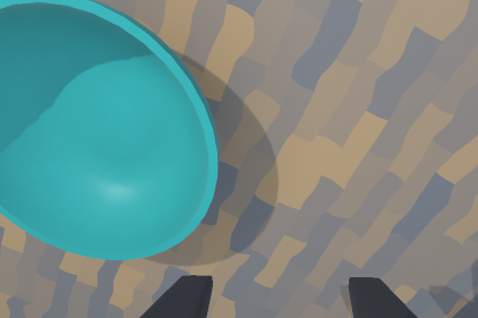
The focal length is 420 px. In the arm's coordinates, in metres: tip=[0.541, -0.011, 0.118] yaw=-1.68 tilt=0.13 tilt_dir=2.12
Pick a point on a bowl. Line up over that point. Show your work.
Bowl: pixel (77, 125)
Where the gripper would land: (303, 150)
Gap right in the picture ≈ -0.088 m
Gap up in the picture ≈ 0.007 m
Picture right, in the arm's axes = (cos(yaw), sin(yaw)) = (cos(-1.68), sin(-1.68)) = (-0.109, -0.994)
Picture up, in the arm's axes = (-sin(yaw), cos(yaw)) = (0.994, -0.109)
Move = gap right × picture right + gap up × picture up = -0.088 × (-0.109, -0.994) + 0.007 × (0.994, -0.109) = (0.017, 0.087) m
Goal = tip + move = (0.541, -0.011) + (0.017, 0.087) = (0.558, 0.076) m
Distance to move = √(0.017² + 0.087²) = 0.089 m
Lined up before the move (within 0.02 m)? 0.089 ≥ 0.02, so no
